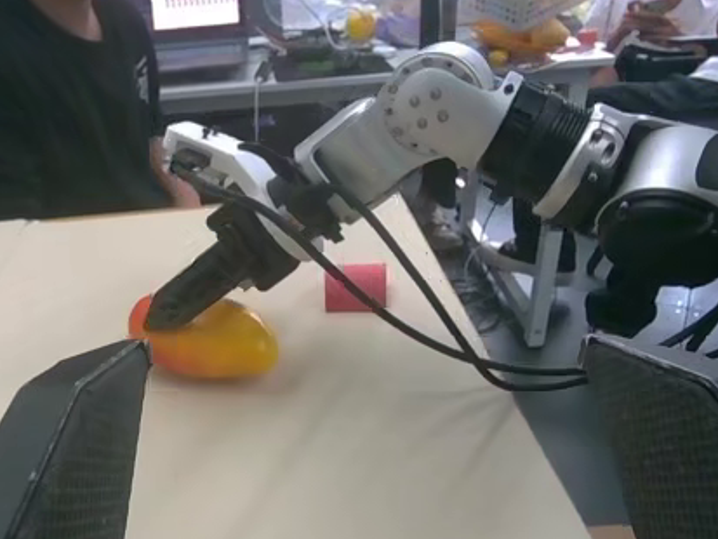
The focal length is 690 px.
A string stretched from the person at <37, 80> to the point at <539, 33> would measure 89 centimetres.
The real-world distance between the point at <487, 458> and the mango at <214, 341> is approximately 18 centimetres.
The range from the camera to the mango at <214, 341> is 44 centimetres.
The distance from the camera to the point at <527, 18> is 127 centimetres.
